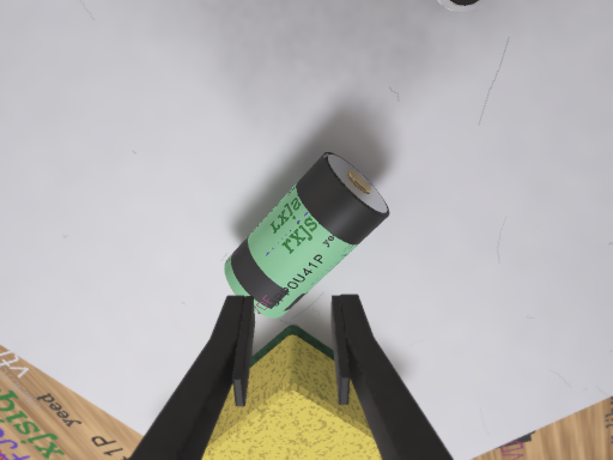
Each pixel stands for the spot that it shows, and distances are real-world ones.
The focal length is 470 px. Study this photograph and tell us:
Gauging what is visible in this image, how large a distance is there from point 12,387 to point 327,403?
17.3 cm

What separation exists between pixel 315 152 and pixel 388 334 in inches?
4.04

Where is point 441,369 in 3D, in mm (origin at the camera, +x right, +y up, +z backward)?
(71, -73, -245)

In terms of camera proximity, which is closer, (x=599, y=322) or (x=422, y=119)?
(x=422, y=119)

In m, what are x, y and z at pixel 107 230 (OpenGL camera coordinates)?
(-0.085, 0.000, -0.198)

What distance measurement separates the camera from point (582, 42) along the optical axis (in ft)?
0.537

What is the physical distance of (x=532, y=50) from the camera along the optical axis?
16.5 centimetres

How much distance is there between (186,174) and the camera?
186mm

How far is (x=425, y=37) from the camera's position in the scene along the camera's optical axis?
162 millimetres

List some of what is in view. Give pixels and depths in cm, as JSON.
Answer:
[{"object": "sponge", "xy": [292, 409], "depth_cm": 20.0}, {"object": "battery", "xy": [305, 235], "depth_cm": 16.4}]

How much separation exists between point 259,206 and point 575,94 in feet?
0.419

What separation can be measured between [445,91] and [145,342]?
0.586 feet

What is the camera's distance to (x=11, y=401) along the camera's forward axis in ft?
0.837

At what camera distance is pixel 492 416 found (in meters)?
0.264

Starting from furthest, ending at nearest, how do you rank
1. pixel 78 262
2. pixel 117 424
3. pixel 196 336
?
pixel 117 424 > pixel 196 336 > pixel 78 262

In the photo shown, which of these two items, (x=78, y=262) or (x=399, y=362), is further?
(x=399, y=362)

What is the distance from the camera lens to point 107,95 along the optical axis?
170 mm

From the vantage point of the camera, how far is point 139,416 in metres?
0.259
